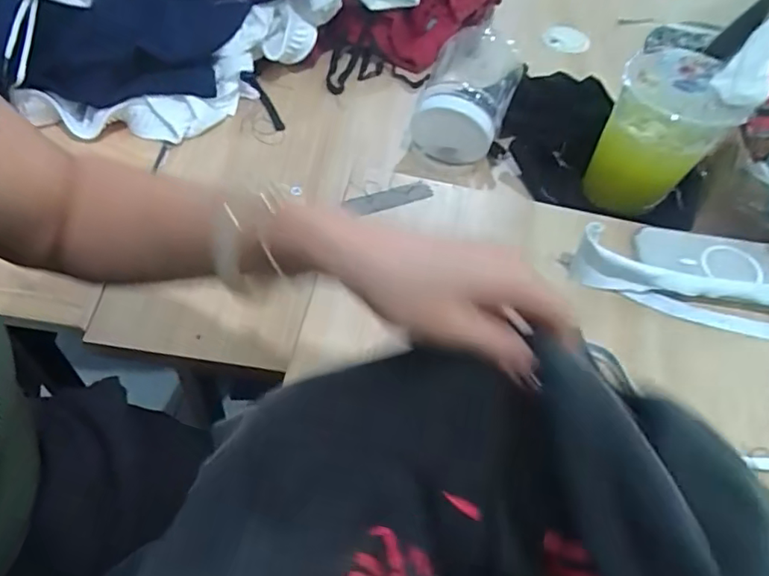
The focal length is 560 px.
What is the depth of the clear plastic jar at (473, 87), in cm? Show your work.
Opposite edges: (498, 31), (434, 161)
Real size ≈ 16.7 cm
Size in pixels = √((498 - 434)² + (161 - 31)²) = 145 px
Distance = focal length · real size / size in pixels = 560 · 16.7 / 145 = 64.5 cm
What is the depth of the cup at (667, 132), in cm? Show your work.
Opposite edges: (583, 195), (722, 62)
Real size ≈ 20.0 cm
Size in pixels = √((722 - 583)² + (195 - 62)²) = 192 px
Distance = focal length · real size / size in pixels = 560 · 20.0 / 192 = 58.3 cm
